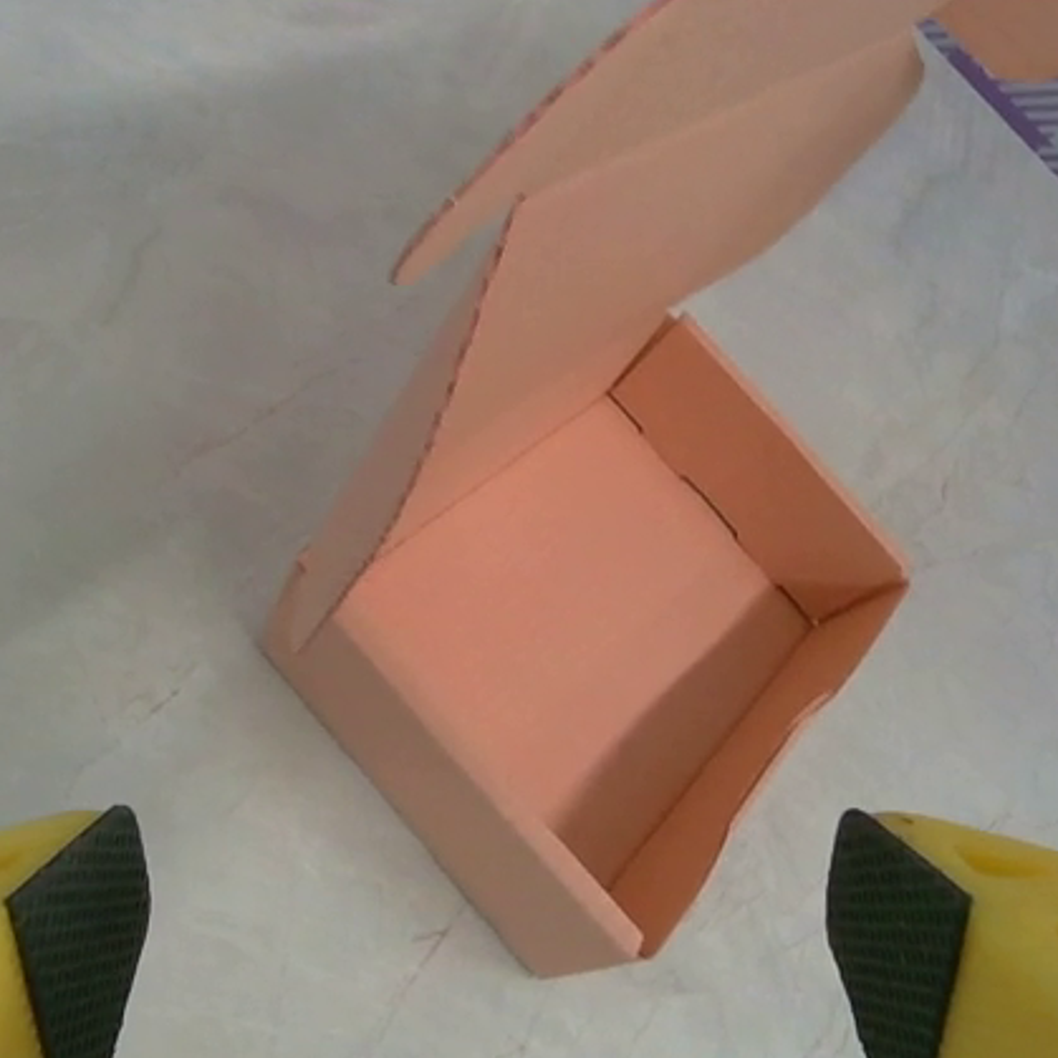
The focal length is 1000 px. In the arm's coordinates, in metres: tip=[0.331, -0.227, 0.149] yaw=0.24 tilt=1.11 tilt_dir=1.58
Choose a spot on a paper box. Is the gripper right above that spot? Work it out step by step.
Paper box: at (587, 582)
Where the gripper would land: (205, 1020)
Error right in the picture ≈ 0.090 m
Error up in the picture ≈ 0.115 m
Picture right, in the arm's axes = (cos(yaw), sin(yaw)) = (cos(0.24), sin(0.24)) = (0.971, 0.238)
Picture up, in the arm's axes = (-sin(yaw), cos(yaw)) = (-0.238, 0.971)
Move = error right × picture right + error up × picture up = 0.090 × (0.971, 0.238) + 0.115 × (-0.238, 0.971) = (0.060, 0.133) m
New position = tip + move = (0.331, -0.227) + (0.060, 0.133) = (0.391, -0.094) m
Length of the move = √(0.060² + 0.133²) = 0.146 m
Lined up (within 0.02 m)? 0.146 ≥ 0.02, so no
